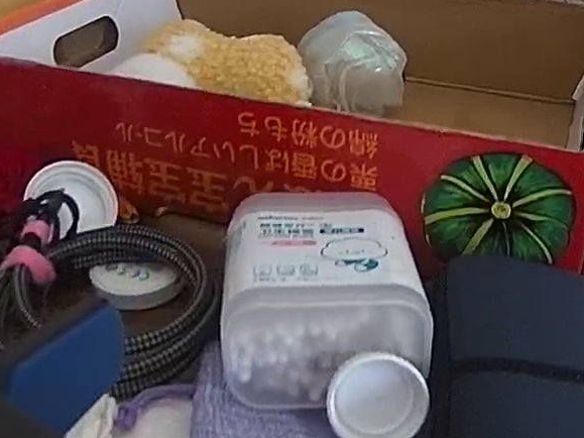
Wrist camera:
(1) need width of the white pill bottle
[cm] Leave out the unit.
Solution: 6.0
